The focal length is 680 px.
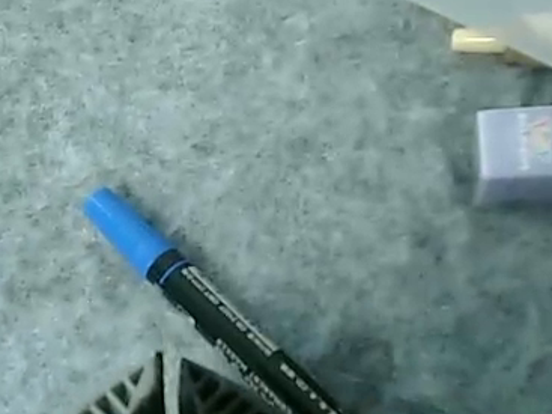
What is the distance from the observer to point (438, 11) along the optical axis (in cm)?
15.8

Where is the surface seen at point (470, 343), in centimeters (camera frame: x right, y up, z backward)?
(4.0, -2.8, -14.2)

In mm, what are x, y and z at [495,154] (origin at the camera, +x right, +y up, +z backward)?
(44, 10, -142)

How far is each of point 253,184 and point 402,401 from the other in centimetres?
5.8

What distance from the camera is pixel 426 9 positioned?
161mm

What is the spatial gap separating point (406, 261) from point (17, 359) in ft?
0.308

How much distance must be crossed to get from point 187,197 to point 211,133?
0.65 inches

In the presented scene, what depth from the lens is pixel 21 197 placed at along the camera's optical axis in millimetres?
167

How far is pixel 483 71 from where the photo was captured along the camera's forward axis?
15.6 cm

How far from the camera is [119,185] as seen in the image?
16.3 centimetres

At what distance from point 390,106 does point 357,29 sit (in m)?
0.020

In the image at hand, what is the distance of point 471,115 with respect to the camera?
0.154 m

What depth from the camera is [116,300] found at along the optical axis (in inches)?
6.16

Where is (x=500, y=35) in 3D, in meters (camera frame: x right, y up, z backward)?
(0.047, 0.036, -0.153)

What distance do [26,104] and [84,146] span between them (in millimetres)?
21

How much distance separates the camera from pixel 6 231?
0.542 ft

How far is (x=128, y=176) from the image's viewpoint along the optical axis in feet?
0.536

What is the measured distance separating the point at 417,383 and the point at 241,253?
0.047 m
